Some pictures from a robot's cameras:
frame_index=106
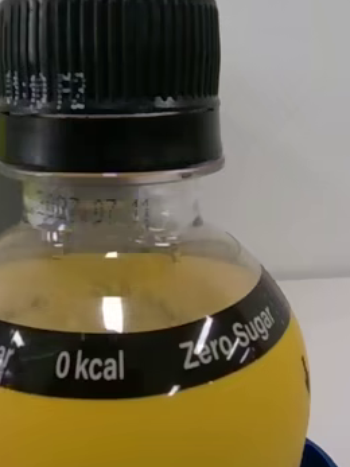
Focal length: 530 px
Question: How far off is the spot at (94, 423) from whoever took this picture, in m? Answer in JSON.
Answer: {"value_m": 0.074}

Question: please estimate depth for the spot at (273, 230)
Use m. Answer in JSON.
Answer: {"value_m": 0.537}

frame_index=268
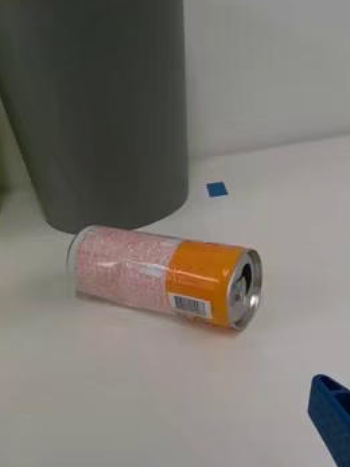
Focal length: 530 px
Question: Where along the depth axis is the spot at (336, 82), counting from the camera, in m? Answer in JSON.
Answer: {"value_m": 0.640}

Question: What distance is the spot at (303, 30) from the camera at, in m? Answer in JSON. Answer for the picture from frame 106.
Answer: {"value_m": 0.475}

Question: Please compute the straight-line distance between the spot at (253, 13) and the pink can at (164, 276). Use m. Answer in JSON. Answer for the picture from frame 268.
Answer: {"value_m": 0.368}

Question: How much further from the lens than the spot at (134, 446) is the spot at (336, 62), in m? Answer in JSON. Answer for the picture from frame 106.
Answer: {"value_m": 0.416}

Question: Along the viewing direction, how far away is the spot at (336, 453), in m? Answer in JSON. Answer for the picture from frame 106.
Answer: {"value_m": 0.302}

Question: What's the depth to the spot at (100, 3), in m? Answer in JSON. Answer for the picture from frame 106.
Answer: {"value_m": 0.075}

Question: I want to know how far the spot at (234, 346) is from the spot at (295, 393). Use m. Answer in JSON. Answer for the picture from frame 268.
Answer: {"value_m": 0.052}

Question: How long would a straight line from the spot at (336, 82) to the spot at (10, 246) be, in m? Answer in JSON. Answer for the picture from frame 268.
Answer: {"value_m": 0.419}

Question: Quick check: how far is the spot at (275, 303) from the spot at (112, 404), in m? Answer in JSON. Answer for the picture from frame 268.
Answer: {"value_m": 0.138}

